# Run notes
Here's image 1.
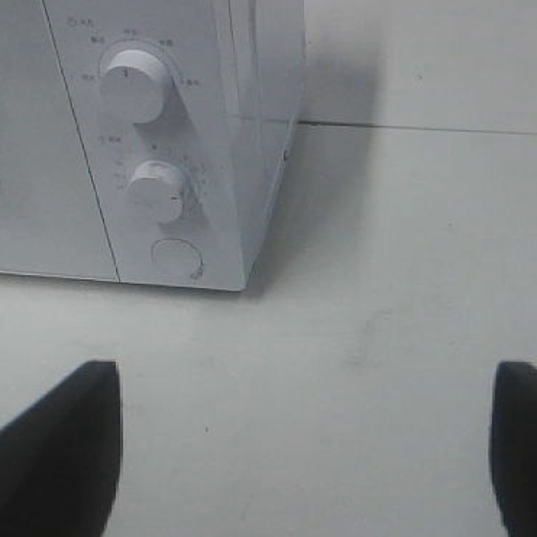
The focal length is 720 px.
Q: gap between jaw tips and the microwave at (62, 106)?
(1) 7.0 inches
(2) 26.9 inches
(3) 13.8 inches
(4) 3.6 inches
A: 3
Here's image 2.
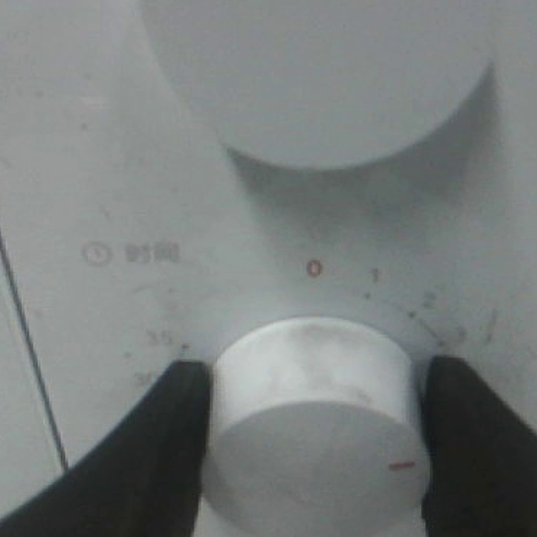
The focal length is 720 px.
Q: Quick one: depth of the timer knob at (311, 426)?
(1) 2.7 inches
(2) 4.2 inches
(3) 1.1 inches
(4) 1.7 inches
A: 2
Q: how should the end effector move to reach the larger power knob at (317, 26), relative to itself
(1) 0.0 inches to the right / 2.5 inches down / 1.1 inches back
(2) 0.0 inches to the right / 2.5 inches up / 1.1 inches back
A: 2
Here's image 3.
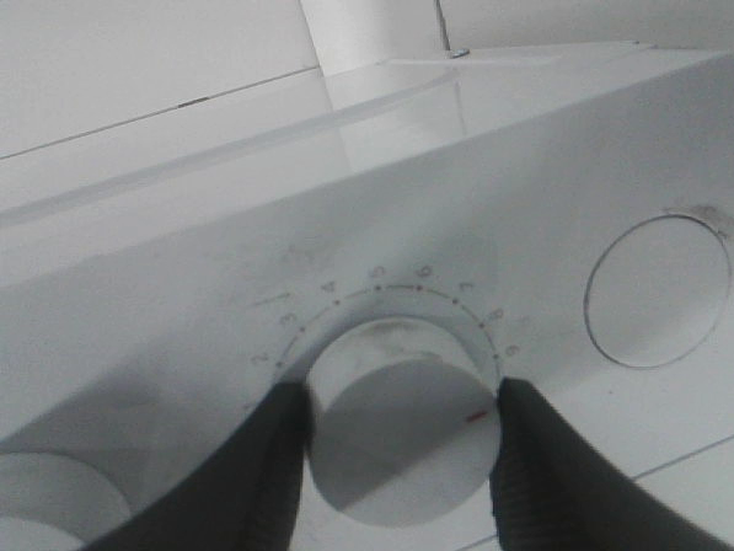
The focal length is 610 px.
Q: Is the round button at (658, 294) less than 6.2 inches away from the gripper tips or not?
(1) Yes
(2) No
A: 1
